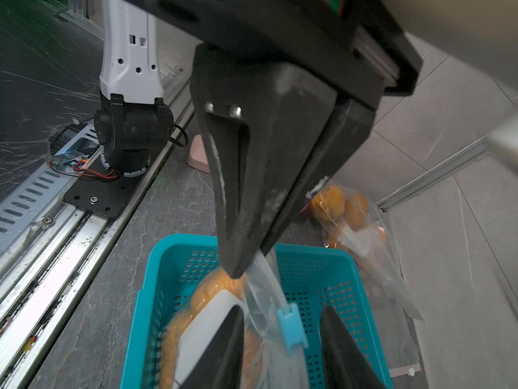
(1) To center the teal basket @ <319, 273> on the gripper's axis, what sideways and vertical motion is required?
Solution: right: 6.2 cm; down: 25.7 cm
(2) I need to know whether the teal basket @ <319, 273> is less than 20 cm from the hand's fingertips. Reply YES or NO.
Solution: NO
